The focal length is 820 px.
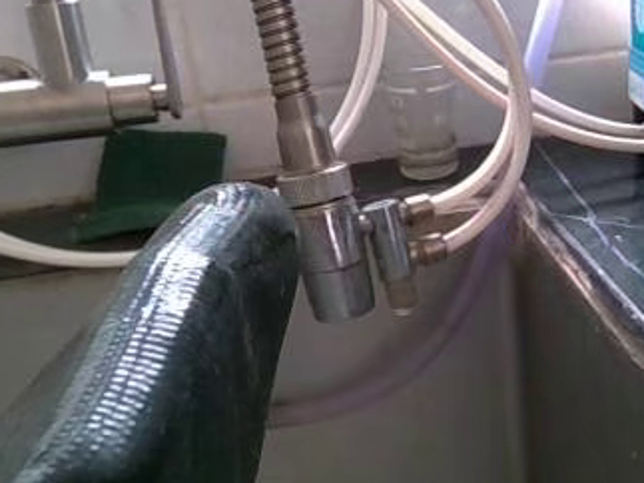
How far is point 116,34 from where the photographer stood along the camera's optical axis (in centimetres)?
38.8

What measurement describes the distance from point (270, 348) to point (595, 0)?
0.363 metres

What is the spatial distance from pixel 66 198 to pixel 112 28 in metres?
0.096

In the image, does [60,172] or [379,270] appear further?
[60,172]

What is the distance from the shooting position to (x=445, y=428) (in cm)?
44.6

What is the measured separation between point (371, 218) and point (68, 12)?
0.610 ft

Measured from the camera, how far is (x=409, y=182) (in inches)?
16.18

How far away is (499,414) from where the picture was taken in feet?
1.455

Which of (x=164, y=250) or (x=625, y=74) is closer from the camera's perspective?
(x=164, y=250)

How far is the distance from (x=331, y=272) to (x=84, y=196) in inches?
8.27

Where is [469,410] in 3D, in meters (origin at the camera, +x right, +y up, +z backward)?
(0.082, -0.093, -0.442)

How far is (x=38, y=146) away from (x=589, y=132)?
0.268 m

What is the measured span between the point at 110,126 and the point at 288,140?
153 millimetres

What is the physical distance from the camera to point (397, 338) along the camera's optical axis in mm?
421

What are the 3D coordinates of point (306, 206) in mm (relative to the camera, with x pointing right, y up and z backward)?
(-5, 12, -264)

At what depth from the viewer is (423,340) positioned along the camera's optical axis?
42.2cm

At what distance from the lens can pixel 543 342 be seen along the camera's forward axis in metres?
0.355

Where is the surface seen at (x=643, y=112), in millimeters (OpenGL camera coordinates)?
(161, 65, -379)

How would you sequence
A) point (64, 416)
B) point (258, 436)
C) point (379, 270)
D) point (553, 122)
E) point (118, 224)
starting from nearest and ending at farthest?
point (64, 416) < point (258, 436) < point (379, 270) < point (553, 122) < point (118, 224)

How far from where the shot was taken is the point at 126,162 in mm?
421

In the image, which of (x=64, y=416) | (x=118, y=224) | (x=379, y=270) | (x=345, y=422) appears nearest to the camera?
(x=64, y=416)

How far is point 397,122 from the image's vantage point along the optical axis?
40.7 centimetres

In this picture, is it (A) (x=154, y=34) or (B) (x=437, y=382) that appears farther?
(B) (x=437, y=382)
